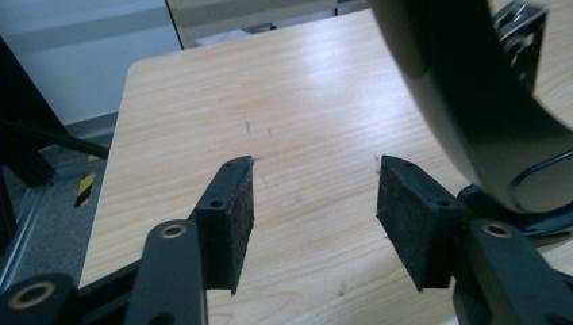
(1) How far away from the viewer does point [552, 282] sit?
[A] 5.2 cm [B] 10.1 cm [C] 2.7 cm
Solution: [A] 5.2 cm
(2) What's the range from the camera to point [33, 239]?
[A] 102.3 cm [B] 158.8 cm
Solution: [A] 102.3 cm
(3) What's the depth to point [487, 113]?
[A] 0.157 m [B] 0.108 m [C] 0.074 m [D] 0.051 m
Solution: [B] 0.108 m
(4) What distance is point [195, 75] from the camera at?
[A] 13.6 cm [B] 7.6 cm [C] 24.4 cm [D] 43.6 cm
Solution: [D] 43.6 cm
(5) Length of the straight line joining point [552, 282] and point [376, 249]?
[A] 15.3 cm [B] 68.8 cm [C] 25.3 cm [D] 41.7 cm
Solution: [A] 15.3 cm
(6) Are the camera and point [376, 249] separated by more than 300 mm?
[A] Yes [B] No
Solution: [B] No
